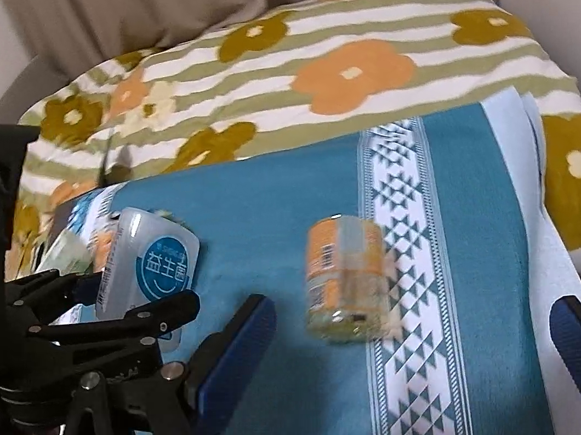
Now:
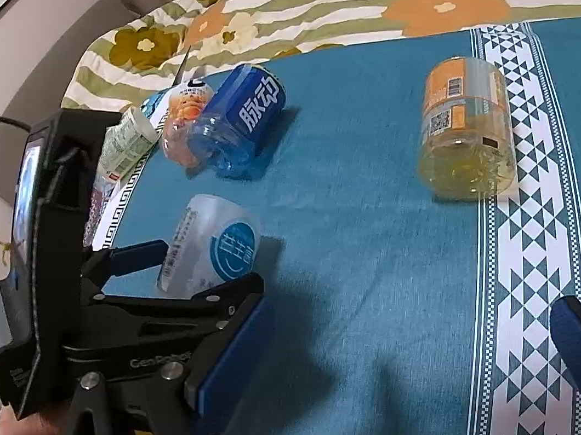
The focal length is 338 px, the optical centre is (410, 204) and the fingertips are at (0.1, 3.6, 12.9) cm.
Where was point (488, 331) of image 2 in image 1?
out of view
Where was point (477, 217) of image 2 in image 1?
[366, 356]
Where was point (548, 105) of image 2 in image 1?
[431, 229]
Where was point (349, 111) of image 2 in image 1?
[251, 249]
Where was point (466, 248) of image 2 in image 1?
[359, 385]
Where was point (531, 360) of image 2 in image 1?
out of view
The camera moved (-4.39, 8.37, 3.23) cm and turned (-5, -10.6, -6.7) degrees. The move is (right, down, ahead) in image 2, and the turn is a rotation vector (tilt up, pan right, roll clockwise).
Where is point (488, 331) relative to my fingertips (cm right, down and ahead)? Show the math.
In image 1: out of view, so can't triangulate
Depth ≈ 17.8 cm
Right of the camera ≈ 4.4 cm
Down from the camera ≈ 7.2 cm
Offset = (right, down, depth) - fingertips = (4.4, 7.2, 17.8) - (0.1, 3.6, 12.9) = (4.3, 3.6, 4.9) cm
Between the fingers? no
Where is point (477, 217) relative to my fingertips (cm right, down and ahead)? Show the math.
In image 1: (366, 356)
Lens distortion: too large to triangulate
Depth ≈ 21.5 cm
Right of the camera = (x - centre x) · depth / focal length = (477 - 410) · 21.5 / 338 = 4.3 cm
Down from the camera = (y - centre y) · depth / focal length = (217 - 204) · 21.5 / 338 = 0.8 cm
Offset = (right, down, depth) - fingertips = (4.3, 0.8, 21.5) - (0.1, 3.6, 12.9) = (4.2, -2.8, 8.6) cm
Between the fingers? no
